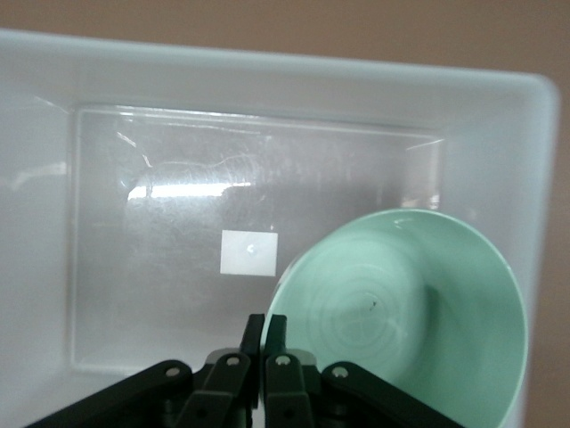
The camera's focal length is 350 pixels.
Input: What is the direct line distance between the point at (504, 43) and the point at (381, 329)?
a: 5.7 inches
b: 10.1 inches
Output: b: 10.1 inches
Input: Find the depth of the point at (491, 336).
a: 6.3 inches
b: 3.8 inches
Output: a: 6.3 inches
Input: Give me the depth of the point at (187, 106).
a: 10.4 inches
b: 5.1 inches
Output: a: 10.4 inches
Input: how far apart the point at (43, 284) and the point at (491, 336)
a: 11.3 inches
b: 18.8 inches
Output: a: 11.3 inches
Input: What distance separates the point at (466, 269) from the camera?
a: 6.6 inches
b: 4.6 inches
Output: a: 6.6 inches
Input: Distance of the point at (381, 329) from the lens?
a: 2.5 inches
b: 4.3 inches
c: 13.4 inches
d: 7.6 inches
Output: d: 7.6 inches
